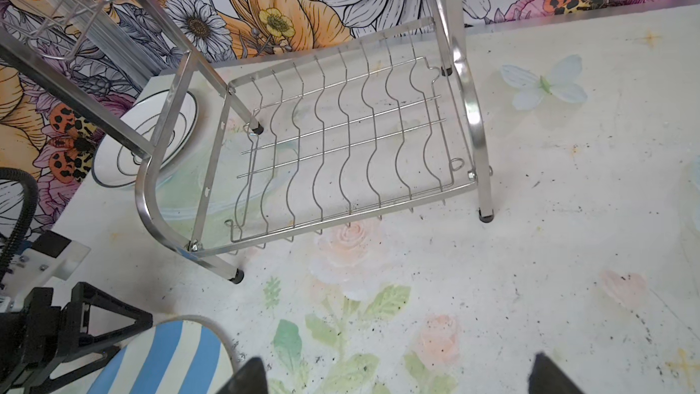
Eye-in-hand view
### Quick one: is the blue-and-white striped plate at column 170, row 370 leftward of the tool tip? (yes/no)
Yes.

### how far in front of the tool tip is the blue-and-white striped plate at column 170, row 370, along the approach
17.8 cm.

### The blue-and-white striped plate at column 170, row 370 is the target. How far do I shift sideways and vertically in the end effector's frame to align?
25.1 cm left / 25.2 cm down.

